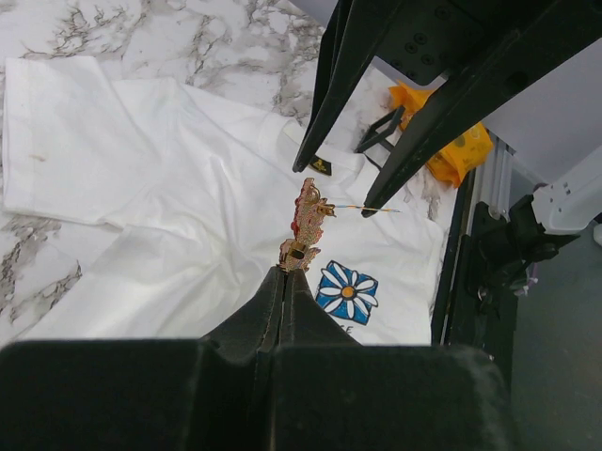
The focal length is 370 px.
What's the camera depth reading for point (569, 312)? Give it in inches. Use a full sentence.
From the viewpoint of this photo, point (569, 312) is 26.6 inches away.
Is the brooch near (305, 218) nearer the camera than point (260, 43) is? Yes or no?
Yes.
Point (372, 316): less than 10 inches from camera? Yes or no?
No.
How far from the camera would you say point (71, 90) is? Give it in inches. Use a full sentence.
The z-distance from the camera to point (71, 90) is 16.3 inches.
